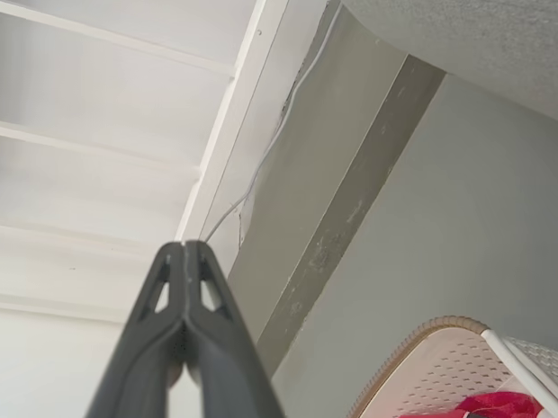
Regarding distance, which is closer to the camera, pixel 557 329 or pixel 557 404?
pixel 557 404

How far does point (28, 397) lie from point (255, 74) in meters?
0.801

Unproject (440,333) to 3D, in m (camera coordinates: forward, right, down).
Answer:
(0.458, 0.148, 0.119)

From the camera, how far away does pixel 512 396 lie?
50.9cm

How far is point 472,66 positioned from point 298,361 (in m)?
0.709

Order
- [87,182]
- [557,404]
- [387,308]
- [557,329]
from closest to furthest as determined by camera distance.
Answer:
1. [557,404]
2. [557,329]
3. [387,308]
4. [87,182]

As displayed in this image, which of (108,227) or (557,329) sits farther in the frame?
(108,227)

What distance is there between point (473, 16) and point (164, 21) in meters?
0.780

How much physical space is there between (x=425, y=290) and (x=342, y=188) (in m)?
0.198

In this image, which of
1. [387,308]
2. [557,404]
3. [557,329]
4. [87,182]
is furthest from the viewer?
[87,182]

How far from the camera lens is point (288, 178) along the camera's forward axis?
2.968 feet

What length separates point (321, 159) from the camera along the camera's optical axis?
0.818m

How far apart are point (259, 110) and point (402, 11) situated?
0.706 m

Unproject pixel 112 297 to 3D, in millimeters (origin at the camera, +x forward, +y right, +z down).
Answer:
(980, -387, 212)

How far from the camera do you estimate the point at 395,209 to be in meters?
0.742

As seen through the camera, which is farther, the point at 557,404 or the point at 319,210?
the point at 319,210

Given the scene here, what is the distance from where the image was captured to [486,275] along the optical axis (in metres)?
0.587

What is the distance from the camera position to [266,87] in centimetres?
98.7

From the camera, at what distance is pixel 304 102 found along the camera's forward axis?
91.3 centimetres

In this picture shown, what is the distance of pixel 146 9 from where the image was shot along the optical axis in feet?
2.851

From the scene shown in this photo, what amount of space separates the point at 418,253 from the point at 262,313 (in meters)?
0.334

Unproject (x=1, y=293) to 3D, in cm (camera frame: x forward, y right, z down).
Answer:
(83.2, -58.5, 18.3)

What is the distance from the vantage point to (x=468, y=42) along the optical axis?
26.9 centimetres
